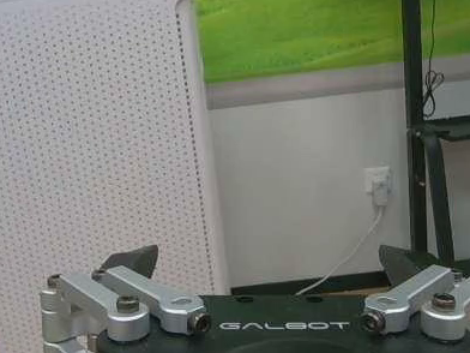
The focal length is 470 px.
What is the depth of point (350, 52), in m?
1.511
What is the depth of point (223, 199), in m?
1.588
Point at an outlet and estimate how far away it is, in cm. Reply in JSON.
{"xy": [378, 178], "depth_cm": 158.6}
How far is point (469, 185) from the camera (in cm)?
161.1
